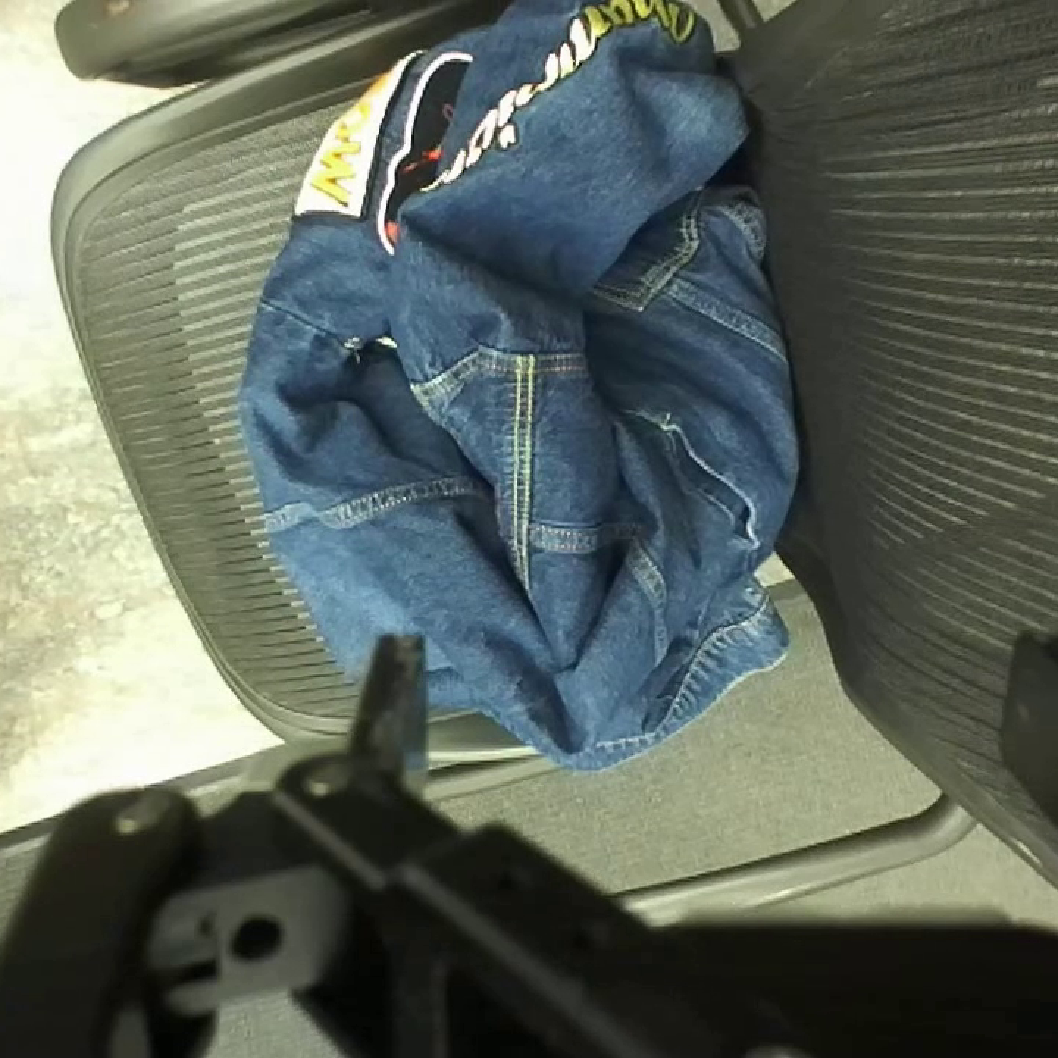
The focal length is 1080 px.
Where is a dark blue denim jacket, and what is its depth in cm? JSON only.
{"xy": [516, 413], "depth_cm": 57.4}
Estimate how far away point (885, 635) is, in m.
0.608
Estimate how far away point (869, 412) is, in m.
0.586
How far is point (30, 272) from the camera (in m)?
1.171
